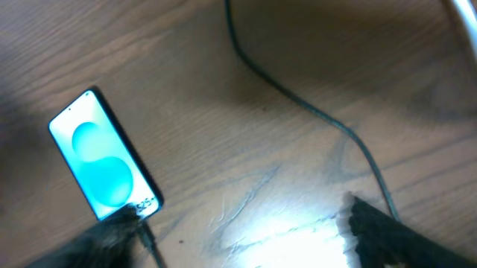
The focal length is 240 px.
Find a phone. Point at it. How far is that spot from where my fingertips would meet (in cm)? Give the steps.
Where the fingertips would meet: pixel (235, 221), depth ≈ 9.5 cm
Phone: pixel (113, 177), depth ≈ 25.8 cm
Ahead = object depth - fingertip depth = 25.8 - 9.5 = 16.3 cm
Right of the fingertips ≈ -13.1 cm
Down from the fingertips ≈ 1.3 cm
Distance = sqrt(ahead^2 + right^2 + down^2) = sqrt(16.3^2 + (-13.1)^2 + 1.3^2) = 21.0 cm
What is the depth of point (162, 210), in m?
0.256
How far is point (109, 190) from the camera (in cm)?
25.7
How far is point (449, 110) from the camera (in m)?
0.211
